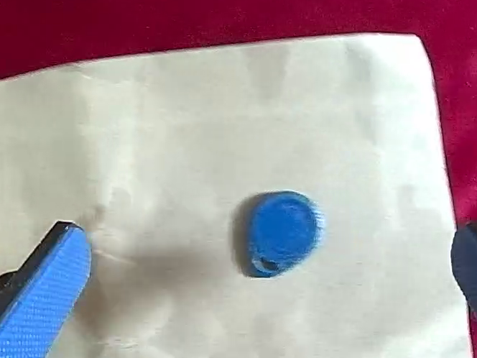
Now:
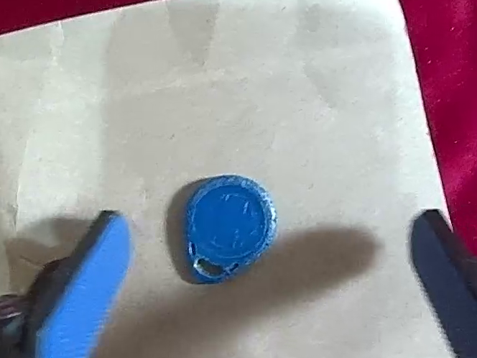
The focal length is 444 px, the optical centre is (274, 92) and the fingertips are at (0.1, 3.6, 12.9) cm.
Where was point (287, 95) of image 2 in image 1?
[337, 130]
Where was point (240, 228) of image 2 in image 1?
[294, 234]
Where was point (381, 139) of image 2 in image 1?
[409, 171]
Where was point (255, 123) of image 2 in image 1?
[310, 150]
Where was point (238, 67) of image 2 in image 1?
[299, 105]
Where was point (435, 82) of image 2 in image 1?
[453, 127]
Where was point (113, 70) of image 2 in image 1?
[195, 98]
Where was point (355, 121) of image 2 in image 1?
[389, 155]
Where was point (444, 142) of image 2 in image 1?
[456, 176]
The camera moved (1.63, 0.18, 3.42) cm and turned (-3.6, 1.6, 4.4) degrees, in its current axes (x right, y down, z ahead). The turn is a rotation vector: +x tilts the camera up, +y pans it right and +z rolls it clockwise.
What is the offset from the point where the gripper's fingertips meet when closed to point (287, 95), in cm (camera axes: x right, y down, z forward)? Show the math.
In image 1: (337, 130)
Lens distortion: small
With the camera's turn undone = (337, 130) rotated by (3.6, -1.6, -4.4) degrees = (326, 98)
Parallax in x = 326 − 287 = 39 px
Pixels from centre = 326 − 274 = 52 px
Depth = (focal length × move right − pixels from centre × move ahead) / parallax = (444 × 1.63 − 52 × 3.42) / 39 = (723.72 − 177.84) / 39 = 545.88 / 39 = 14.0 cm
Right of the camera = (x − centre x) × depth / focal length = (287 − 274) × 14.0 / 444 = 0.4 cm
Down from the camera = (y − centre y) × depth / focal length = (95 − 92) × 14.0 / 444 = 0.1 cm
Offset = (right, down, depth) − fingertips = (0.4, 0.1, 14.0) − (0.1, 3.6, 12.9) = (0.3, -3.5, 1.1) cm
Between the fingers? no
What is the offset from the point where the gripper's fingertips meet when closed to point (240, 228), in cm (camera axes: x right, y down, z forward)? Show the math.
In image 1: (294, 234)
Lens distortion: small
With the camera's turn undone = (294, 234) rotated by (3.6, -1.6, -4.4) degrees = (291, 202)
Parallax in x = 291 − 240 = 51 px
Pixels from centre = 291 − 274 = 17 px
Depth = (focal length × move right − pixels from centre × move ahead) / parallax = (444 × 1.63 − 17 × 3.42) / 51 = (723.72 − 58.14) / 51 = 665.58 / 51 = 13.1 cm
Right of the camera = (x − centre x) × depth / focal length = (240 − 274) × 13.1 / 444 = -1.0 cm
Down from the camera = (y − centre y) × depth / focal length = (228 − 92) × 13.1 / 444 = 4.0 cm
Offset = (right, down, depth) − fingertips = (-1.0, 4.0, 13.1) − (0.1, 3.6, 12.9) = (-1.1, 0.4, 0.2) cm
Between the fingers? yes
